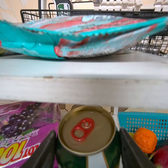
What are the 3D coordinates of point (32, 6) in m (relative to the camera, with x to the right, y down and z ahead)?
(-0.202, -0.283, 0.367)

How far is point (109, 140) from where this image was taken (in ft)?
0.25

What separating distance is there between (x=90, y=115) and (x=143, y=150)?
0.28m

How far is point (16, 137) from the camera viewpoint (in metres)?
0.14

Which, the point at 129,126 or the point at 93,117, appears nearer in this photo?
the point at 93,117

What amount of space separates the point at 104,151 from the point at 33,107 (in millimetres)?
171

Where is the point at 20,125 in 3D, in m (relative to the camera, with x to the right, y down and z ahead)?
(-0.103, 0.064, 0.160)

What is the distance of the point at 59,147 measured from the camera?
0.08m

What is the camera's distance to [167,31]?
0.625 feet

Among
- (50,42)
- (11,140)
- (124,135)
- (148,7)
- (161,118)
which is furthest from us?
(161,118)

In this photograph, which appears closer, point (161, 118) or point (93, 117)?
point (93, 117)

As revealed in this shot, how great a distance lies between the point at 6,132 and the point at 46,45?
0.16 meters

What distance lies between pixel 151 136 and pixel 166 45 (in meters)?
0.23

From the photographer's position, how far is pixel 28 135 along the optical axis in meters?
0.14

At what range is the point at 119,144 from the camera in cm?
8.4

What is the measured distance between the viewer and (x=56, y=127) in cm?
14.7

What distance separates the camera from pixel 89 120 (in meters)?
0.09

